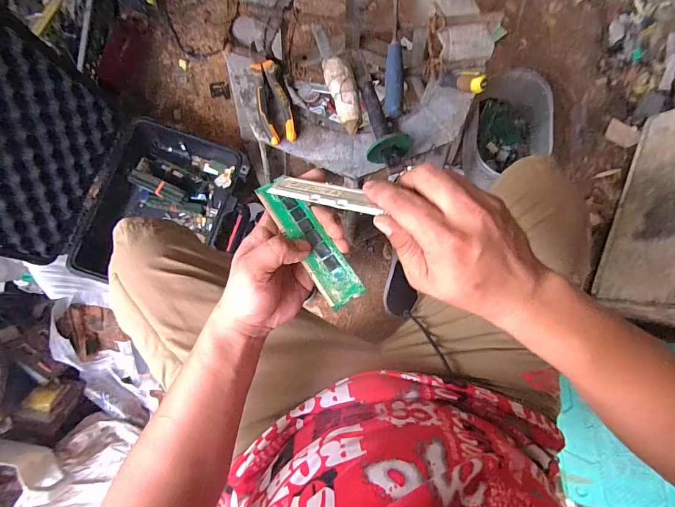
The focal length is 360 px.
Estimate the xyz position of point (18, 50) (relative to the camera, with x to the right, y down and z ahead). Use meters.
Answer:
(-0.531, -0.337, 0.596)

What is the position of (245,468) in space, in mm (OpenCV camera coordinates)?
(-98, 229, 382)

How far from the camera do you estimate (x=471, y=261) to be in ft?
0.746

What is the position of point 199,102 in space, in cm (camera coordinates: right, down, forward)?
(-35.2, -38.4, 91.5)

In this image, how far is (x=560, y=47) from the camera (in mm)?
910

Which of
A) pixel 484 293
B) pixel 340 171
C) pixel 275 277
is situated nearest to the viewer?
pixel 484 293

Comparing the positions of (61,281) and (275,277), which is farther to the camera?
(61,281)

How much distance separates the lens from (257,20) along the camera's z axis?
1.844 ft

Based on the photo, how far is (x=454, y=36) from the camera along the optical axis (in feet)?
1.830

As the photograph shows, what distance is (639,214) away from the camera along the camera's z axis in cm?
79.4

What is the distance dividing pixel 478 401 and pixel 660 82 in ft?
3.711

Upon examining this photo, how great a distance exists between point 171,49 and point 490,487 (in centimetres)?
112.1

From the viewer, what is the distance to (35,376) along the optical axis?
0.783 metres

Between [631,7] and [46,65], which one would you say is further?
[631,7]

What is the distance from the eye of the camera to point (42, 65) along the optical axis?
2.086ft

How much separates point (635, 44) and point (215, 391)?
1.307 meters

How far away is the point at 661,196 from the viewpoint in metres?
0.766

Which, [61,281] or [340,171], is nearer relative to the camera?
[340,171]

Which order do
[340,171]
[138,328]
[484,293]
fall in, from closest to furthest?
[484,293], [138,328], [340,171]

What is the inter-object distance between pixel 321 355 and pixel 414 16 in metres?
0.525

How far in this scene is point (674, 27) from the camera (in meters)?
0.945

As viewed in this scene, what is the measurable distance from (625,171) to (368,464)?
973 mm

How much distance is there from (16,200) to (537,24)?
48.50 inches
